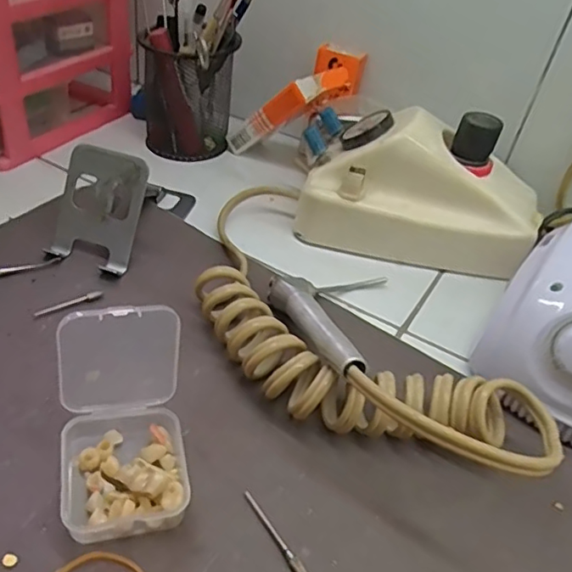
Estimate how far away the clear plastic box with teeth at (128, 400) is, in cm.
25.3
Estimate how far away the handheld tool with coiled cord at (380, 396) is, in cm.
34.0
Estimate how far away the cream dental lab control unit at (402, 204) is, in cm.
40.8
